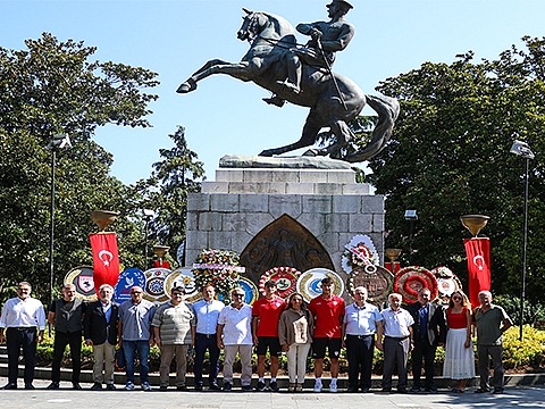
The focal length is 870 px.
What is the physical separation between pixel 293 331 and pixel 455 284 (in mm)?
4017

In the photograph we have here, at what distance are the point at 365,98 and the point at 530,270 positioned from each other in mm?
12687

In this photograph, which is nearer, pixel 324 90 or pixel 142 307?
pixel 142 307

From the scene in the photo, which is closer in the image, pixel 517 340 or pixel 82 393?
pixel 82 393

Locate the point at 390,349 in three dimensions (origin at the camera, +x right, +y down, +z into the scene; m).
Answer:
(1.57, 1.93, 11.56)

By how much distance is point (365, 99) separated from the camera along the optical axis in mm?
16820

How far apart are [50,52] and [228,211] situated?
16.1 m

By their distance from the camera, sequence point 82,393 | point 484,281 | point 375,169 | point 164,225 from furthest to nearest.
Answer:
point 164,225, point 375,169, point 484,281, point 82,393

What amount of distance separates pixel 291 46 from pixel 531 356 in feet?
23.0

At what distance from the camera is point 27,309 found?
11.4 m

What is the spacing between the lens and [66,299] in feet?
38.0

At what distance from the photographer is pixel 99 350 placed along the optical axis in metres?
11.5

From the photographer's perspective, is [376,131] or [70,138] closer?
[376,131]

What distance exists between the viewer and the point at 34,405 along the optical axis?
960cm

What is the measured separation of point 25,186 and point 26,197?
0.45m

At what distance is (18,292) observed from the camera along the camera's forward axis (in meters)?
11.4

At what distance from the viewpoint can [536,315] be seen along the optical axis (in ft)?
133

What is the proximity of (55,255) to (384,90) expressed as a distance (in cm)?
1492

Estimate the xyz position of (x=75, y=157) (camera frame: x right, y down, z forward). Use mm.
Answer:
(-7163, -1713, 31441)

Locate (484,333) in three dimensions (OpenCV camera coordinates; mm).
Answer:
(2854, 1737, 11675)

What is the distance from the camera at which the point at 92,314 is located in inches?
451

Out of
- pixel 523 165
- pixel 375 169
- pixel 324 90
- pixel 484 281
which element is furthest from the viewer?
pixel 375 169

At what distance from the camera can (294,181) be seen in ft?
52.1
